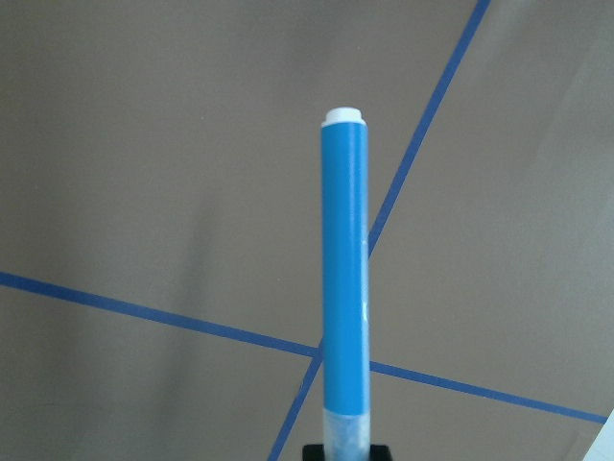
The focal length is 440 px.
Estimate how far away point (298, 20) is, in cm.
31.2
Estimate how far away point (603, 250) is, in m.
0.452
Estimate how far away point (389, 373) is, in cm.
42.9
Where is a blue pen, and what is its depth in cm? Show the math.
Pixel: (343, 127)
Edge pixels: (323, 284), (367, 284)
Span in the image = 367 - 323 = 44 px
Real span ≈ 1.3 cm
Distance = focal length × real span / span in the image = 440 × 1.3 / 44 = 13.0 cm
